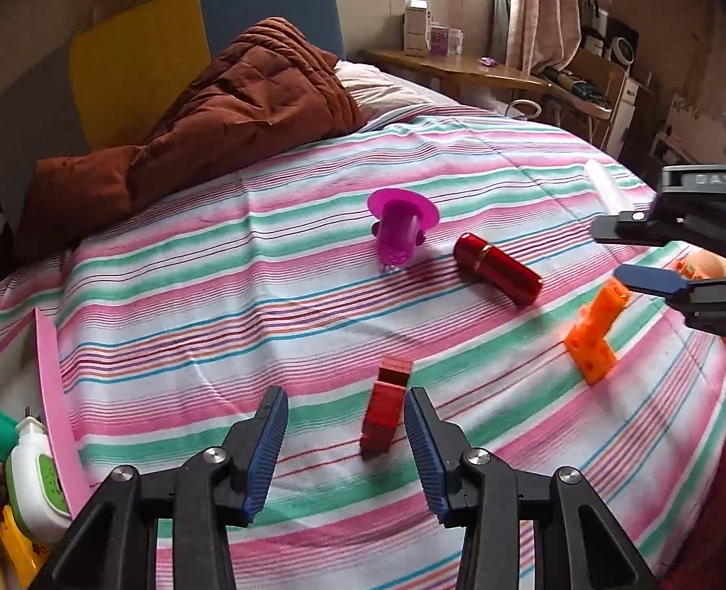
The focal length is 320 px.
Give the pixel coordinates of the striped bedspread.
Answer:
(243, 311)

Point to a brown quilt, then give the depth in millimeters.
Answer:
(221, 117), 299 millimeters

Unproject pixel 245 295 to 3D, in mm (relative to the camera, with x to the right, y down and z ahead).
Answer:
(-82, 0, 214)

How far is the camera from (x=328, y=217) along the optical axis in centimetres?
27.4

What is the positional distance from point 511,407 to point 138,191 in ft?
1.271

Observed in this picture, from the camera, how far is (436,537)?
118 millimetres

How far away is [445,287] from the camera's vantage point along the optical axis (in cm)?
22.7

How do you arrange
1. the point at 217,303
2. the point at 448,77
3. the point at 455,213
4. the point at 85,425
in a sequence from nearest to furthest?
the point at 85,425
the point at 217,303
the point at 455,213
the point at 448,77

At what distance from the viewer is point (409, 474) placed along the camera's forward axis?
0.464 ft

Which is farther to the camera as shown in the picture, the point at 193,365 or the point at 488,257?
the point at 488,257

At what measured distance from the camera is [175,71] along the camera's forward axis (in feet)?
1.835

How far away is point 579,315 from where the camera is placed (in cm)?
21.0

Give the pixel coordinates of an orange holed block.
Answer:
(597, 332)

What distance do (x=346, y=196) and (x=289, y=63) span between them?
273mm

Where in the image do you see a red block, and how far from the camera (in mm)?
[384, 410], 138 mm

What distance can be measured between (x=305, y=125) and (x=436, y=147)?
16.4 centimetres

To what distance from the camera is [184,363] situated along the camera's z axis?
0.581 feet

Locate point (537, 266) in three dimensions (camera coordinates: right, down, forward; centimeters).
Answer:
(15.0, -2.6, 24.5)

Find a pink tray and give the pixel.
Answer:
[59,404]

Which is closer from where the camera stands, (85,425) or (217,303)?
(85,425)

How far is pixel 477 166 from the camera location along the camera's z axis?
0.352 metres

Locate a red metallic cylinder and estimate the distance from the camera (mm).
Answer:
(497, 268), 215 mm

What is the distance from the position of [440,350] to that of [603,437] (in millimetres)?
128
